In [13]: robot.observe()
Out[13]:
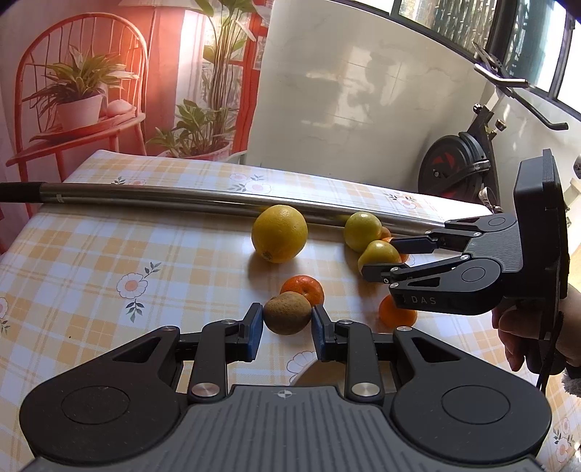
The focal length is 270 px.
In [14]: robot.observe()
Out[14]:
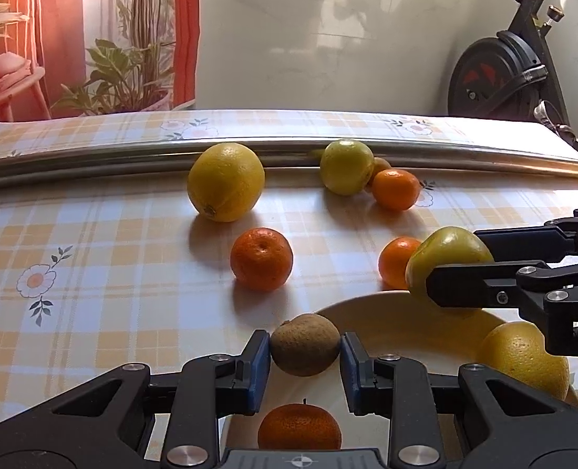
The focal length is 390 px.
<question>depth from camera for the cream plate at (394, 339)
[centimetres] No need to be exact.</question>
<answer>Relative to the camera, the cream plate at (394, 339) sits at a depth of 22 cm.</answer>
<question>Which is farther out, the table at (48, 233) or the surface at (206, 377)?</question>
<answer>Checking the table at (48, 233) against the surface at (206, 377), the farther from the camera turns out to be the table at (48, 233).</answer>
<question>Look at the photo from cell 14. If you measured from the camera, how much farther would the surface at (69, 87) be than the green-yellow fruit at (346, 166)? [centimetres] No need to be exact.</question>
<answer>The surface at (69, 87) sits deeper in the scene than the green-yellow fruit at (346, 166), by 47 cm.</answer>
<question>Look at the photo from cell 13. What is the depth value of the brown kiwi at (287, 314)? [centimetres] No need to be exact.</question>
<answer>The camera sees the brown kiwi at (287, 314) at a depth of 14 cm.</answer>
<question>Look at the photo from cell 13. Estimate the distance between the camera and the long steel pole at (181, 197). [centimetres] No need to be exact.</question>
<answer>From where the picture was taken, the long steel pole at (181, 197) is about 31 cm away.</answer>
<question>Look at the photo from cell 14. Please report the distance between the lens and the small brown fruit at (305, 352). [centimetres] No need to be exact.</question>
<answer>The camera sees the small brown fruit at (305, 352) at a depth of 14 cm.</answer>
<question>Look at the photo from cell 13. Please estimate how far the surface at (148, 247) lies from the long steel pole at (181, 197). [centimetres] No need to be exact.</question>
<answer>The real-world distance between the surface at (148, 247) and the long steel pole at (181, 197) is approximately 8 cm.</answer>
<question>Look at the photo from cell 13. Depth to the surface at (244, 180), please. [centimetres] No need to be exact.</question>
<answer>The distance between the lens and the surface at (244, 180) is 40 cm.</answer>
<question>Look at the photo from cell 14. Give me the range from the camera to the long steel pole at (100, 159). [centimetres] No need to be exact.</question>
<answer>The camera sees the long steel pole at (100, 159) at a depth of 31 cm.</answer>
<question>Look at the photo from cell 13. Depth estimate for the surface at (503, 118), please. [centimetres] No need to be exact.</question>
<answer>The image puts the surface at (503, 118) at a depth of 101 cm.</answer>
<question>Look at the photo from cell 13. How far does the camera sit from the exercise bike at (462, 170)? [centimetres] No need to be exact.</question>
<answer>The distance from the camera to the exercise bike at (462, 170) comes out to 103 cm.</answer>
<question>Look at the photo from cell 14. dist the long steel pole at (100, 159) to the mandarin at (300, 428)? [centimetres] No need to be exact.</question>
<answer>Going straight from the long steel pole at (100, 159) to the mandarin at (300, 428) covers 28 cm.</answer>
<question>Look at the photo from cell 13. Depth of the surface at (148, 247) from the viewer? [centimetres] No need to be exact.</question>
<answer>From where the picture was taken, the surface at (148, 247) is about 26 cm away.</answer>
